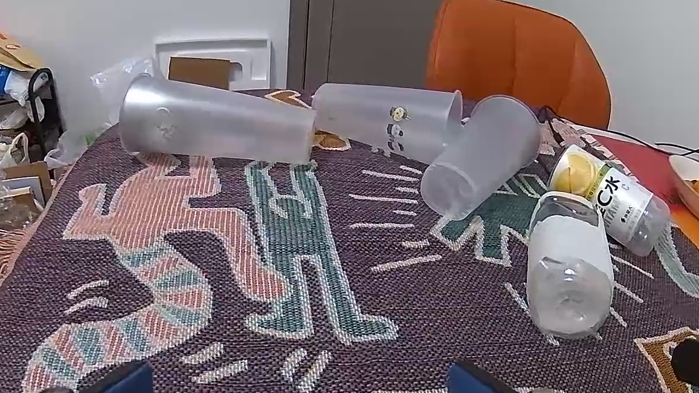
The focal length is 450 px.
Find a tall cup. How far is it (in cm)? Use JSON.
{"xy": [174, 118], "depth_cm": 38.6}
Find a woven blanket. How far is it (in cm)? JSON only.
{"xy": [301, 308], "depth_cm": 28.5}
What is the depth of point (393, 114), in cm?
40.4
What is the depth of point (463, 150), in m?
0.357
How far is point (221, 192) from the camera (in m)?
0.376
